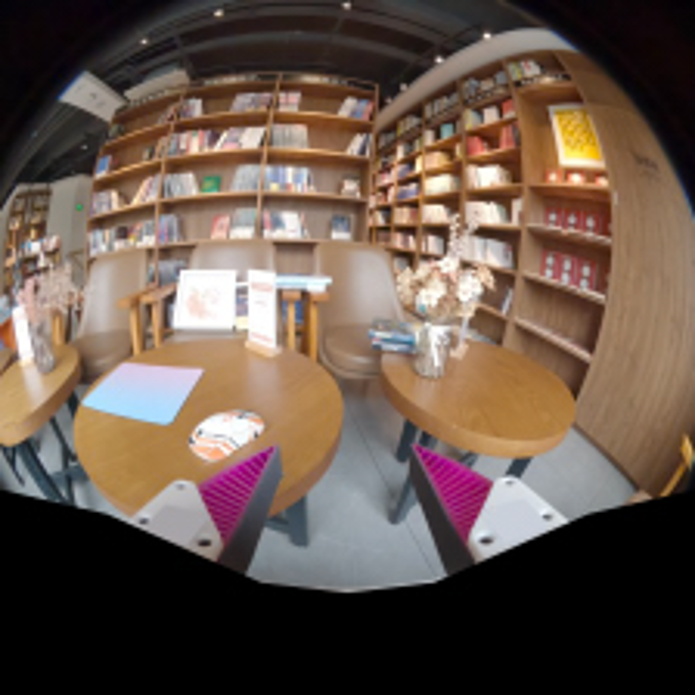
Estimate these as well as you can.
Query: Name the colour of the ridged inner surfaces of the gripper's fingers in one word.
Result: Magenta
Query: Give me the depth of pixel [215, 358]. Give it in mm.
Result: From the viewpoint of this photo, pixel [215, 358] is 607 millimetres away.
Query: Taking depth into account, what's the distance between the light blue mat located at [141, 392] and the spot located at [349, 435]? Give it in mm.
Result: The distance separating the light blue mat located at [141, 392] and the spot located at [349, 435] is roughly 903 millimetres.
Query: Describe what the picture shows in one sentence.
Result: A two-fingered gripper points towards round wooden tables and padded chairs, with tall bookshelves full of books behind them.
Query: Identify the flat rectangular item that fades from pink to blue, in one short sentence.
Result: It is a thin mat or pad, like a mouse pad, lying on a round table.
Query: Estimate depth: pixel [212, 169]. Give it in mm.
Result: Along the camera's viewing axis, pixel [212, 169] is 1715 millimetres out.
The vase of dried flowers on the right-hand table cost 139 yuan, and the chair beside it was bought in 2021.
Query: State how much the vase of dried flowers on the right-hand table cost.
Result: 139 yuan
